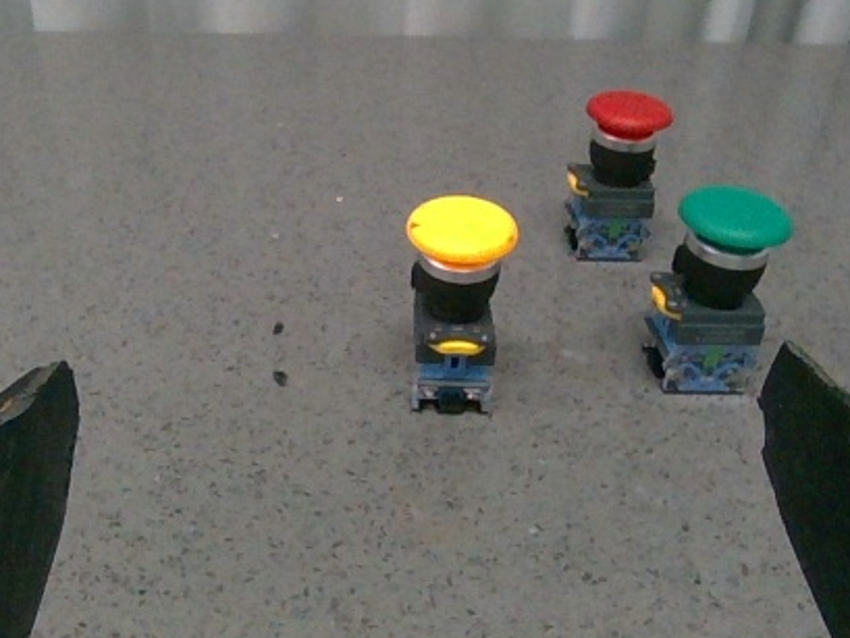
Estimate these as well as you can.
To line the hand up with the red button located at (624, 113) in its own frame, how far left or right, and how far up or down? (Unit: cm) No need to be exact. 12 cm to the right, then 8 cm down
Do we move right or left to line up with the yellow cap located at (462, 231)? right
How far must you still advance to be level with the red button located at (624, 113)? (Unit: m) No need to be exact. 0.26 m
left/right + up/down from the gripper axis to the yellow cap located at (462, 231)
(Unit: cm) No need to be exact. 4 cm to the right, then 8 cm down
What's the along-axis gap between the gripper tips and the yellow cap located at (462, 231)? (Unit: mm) 168 mm
